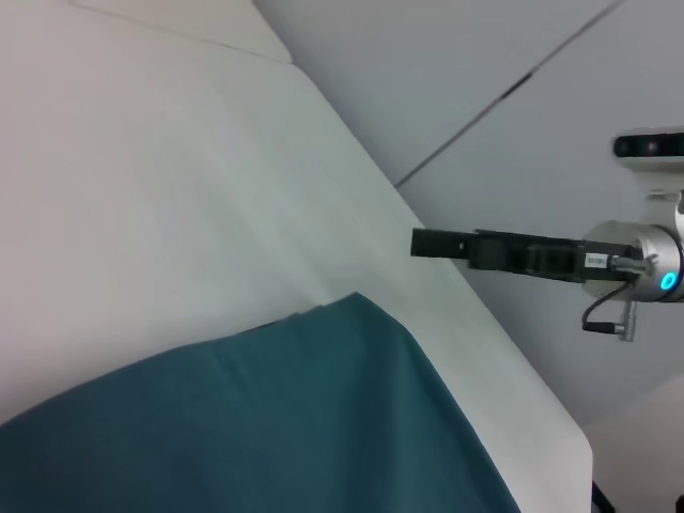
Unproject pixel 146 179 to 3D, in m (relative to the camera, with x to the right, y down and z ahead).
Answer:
(-0.119, -0.052, 0.412)

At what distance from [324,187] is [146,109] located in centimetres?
21.4

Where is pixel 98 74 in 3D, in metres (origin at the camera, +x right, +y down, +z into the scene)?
(-0.161, -0.128, 0.449)

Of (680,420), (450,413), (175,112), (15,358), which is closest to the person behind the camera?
(15,358)

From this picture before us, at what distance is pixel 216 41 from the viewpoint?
666 millimetres

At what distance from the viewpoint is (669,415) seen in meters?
2.317

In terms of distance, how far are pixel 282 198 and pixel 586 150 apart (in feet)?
1.333

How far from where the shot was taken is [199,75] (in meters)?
0.577

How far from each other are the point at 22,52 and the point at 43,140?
0.250 ft

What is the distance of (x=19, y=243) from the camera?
301mm

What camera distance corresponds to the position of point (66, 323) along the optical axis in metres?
0.293

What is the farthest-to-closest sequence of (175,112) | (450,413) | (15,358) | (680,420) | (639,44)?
(680,420) > (639,44) > (175,112) > (450,413) > (15,358)

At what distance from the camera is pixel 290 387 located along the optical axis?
34.2 cm

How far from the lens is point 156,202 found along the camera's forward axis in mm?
404

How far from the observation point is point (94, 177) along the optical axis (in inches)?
14.69

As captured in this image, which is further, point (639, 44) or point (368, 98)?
point (368, 98)

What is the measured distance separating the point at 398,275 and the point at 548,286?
26.2cm

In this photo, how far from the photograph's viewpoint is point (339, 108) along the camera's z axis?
0.871m

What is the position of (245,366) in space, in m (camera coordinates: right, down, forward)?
(-0.045, 0.053, 0.326)

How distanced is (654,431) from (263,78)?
2.206 meters

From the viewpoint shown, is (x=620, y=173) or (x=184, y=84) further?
(x=620, y=173)

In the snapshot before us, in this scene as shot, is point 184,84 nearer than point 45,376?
No

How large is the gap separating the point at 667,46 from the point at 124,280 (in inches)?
25.48
